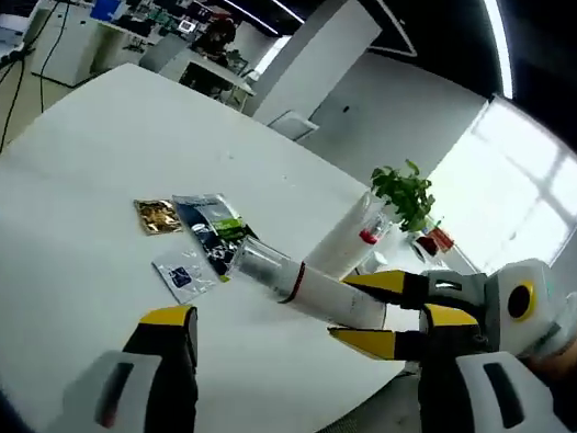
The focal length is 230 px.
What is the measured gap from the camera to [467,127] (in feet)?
6.489

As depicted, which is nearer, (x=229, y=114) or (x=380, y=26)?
(x=229, y=114)

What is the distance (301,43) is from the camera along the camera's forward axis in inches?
92.74

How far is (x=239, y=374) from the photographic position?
20.0 centimetres

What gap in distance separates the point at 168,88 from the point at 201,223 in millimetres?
710

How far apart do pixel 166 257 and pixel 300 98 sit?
3.033m

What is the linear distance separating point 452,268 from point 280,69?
10.212ft

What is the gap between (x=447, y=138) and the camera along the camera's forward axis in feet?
7.124

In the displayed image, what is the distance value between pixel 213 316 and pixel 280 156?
0.740m

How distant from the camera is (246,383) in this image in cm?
19.5

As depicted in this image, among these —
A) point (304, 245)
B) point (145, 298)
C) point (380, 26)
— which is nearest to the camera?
point (145, 298)

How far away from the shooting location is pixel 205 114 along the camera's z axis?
0.736 metres

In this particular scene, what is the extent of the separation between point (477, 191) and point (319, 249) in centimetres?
252.1

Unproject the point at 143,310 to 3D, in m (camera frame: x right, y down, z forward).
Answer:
(-0.150, 0.097, 0.189)

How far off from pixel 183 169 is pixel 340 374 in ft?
1.465

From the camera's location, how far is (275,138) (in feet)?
3.545

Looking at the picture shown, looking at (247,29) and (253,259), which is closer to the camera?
(253,259)

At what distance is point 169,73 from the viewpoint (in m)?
1.648

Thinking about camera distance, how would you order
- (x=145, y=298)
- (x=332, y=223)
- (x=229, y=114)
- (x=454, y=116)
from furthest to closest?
(x=454, y=116), (x=229, y=114), (x=332, y=223), (x=145, y=298)

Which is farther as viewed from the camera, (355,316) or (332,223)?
(332,223)

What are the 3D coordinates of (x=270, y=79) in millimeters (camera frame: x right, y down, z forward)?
(-271, -1779, 2645)

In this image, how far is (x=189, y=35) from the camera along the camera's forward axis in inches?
134.45

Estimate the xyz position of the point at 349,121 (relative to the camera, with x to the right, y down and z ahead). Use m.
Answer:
(0.912, -1.453, 3.232)
